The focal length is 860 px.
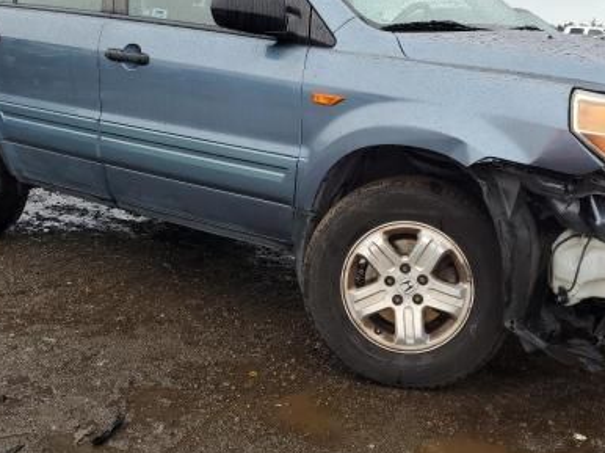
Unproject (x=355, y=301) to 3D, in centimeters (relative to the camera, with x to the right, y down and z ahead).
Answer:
(20, 29, 331)

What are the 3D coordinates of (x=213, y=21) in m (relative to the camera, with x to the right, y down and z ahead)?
(-0.37, -0.87, 3.64)

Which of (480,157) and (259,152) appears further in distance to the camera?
(259,152)

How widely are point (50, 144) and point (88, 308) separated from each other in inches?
34.4

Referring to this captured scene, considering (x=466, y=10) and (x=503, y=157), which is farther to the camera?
(x=466, y=10)

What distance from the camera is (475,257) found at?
10.1ft

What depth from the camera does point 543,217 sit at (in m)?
3.03

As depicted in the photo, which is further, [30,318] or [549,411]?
[30,318]

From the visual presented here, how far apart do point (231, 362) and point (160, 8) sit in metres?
1.62

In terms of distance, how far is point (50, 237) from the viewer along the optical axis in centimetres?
534

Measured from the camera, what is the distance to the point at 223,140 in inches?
142

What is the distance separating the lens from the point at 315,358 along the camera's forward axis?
3.61 meters

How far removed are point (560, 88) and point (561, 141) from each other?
0.67 feet

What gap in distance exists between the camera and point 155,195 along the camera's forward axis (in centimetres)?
402

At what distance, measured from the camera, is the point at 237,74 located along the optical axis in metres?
3.53

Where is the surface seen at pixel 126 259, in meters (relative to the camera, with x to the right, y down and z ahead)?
(-0.99, 0.18, 4.93)

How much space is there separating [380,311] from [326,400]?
389 millimetres

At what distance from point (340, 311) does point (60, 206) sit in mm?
3437

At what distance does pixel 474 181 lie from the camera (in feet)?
10.4

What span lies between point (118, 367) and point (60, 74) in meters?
1.57

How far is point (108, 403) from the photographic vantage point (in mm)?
3161
